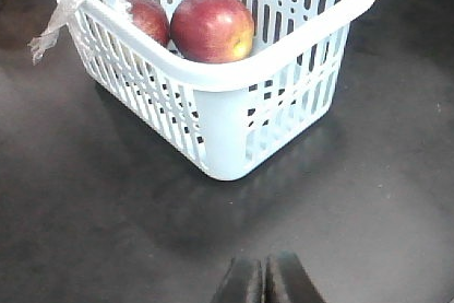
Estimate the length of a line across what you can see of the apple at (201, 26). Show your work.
Real span ≈ 8.0 cm
Endpoints: (170, 26), (253, 26)
Span in the image = 253 - 170 = 83 px
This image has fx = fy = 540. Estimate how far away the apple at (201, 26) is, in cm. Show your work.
Depth = focal length · real span / span in the image = 540 · 8.0 / 83 = 52.0 cm
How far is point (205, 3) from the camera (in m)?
0.509
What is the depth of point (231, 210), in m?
0.449
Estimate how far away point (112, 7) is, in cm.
38.8
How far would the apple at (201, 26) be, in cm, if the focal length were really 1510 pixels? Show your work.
Depth = focal length · real span / span in the image = 1510 · 8.0 / 83 = 145.5 cm
